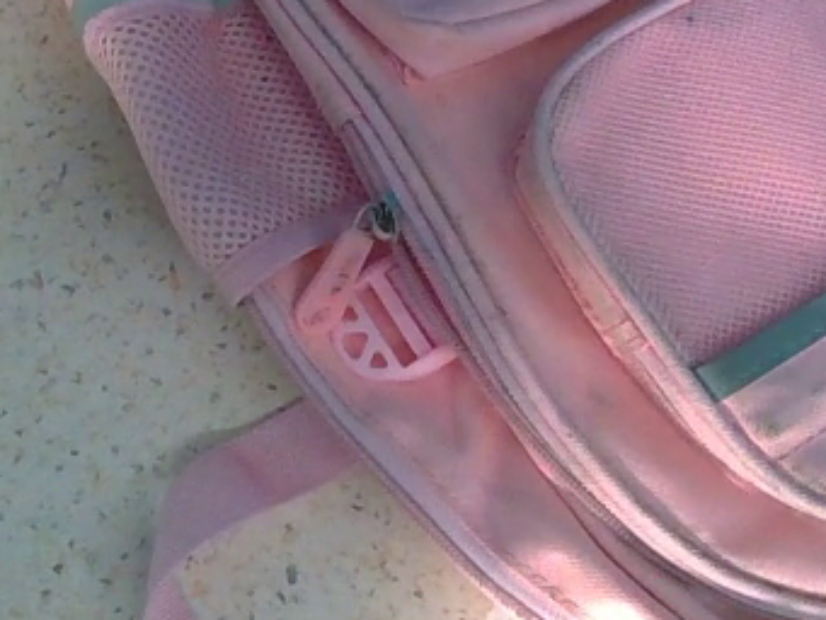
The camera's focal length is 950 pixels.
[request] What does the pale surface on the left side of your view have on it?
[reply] Small scattered dark and brownish speckles
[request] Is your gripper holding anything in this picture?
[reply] I can't see my gripper in this picture, so I can't tell whether it's holding anything.
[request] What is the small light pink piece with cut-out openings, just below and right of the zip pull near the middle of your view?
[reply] It looks like a light pink plastic buckle or strap fitting.
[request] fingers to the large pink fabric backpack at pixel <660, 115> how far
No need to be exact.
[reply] Distance from the fingertips to the large pink fabric backpack at pixel <660, 115>: 0.19 metres.
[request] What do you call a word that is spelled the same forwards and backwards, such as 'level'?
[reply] It is called a palindrome.
